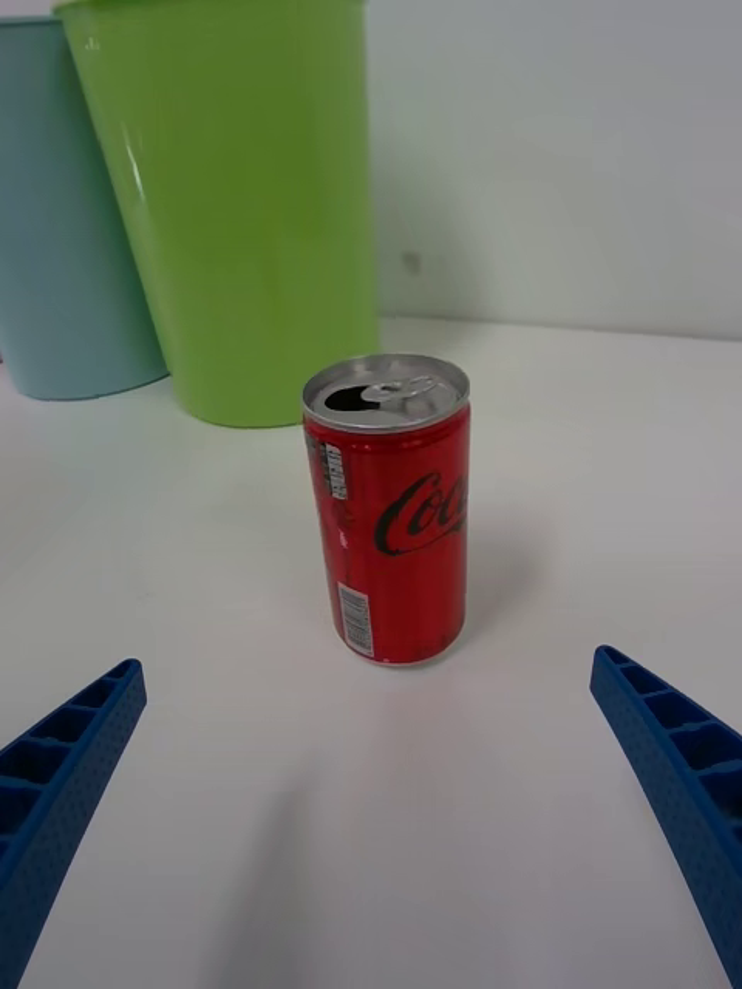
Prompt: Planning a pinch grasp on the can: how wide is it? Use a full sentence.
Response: The width across the can works out to 4.9 cm.

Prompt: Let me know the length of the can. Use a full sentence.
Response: Lengthwise, the can comes in at around 10.9 cm.

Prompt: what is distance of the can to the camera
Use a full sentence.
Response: The can appears at a camera distance of 17.9 cm.

